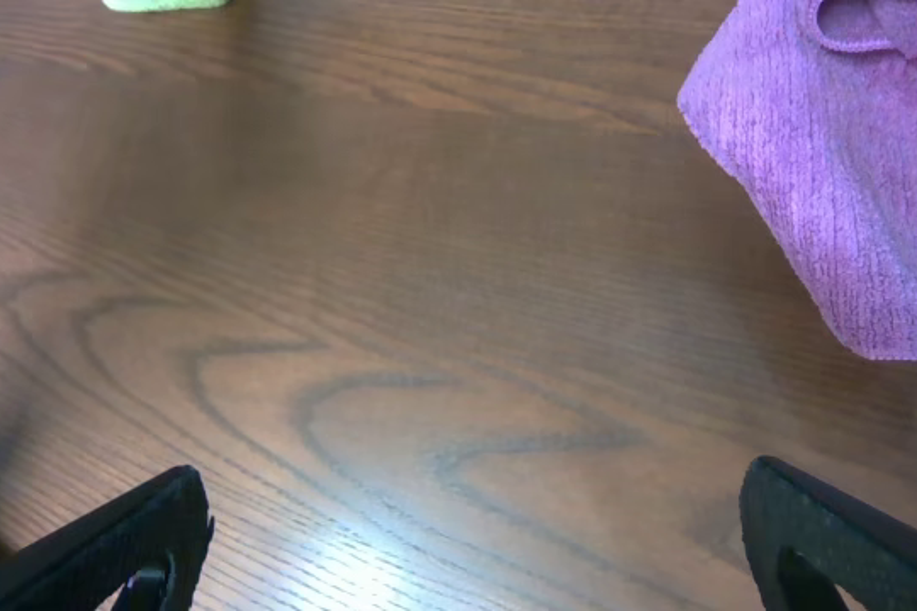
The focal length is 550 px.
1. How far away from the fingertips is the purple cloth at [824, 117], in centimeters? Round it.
26 centimeters.
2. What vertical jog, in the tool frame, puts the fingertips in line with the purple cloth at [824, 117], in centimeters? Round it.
4 centimeters up.
